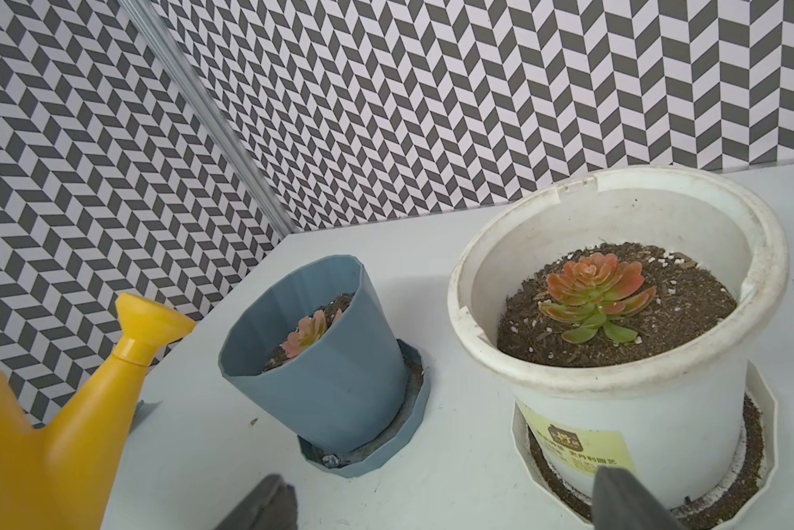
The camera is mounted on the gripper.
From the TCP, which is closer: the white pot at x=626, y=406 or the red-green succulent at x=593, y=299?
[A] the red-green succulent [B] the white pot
[B]
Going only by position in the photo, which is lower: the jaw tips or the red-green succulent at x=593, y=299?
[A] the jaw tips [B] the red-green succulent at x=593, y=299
[A]
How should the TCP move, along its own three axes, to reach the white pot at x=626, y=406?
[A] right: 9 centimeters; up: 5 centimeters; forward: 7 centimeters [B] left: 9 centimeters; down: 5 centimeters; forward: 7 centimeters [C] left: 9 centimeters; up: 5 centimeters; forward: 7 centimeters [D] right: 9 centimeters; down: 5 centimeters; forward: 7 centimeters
[D]
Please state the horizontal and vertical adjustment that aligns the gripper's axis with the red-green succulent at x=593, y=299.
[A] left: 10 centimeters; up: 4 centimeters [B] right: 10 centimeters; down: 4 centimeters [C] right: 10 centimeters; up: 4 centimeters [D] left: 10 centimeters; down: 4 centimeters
[B]
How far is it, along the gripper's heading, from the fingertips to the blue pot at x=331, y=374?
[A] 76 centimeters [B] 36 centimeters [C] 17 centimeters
[C]
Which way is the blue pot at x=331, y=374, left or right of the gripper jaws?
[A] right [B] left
[B]
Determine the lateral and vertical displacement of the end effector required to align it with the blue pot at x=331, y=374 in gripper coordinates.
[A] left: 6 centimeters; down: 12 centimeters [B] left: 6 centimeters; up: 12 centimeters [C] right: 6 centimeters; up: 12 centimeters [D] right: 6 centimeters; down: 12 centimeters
[A]
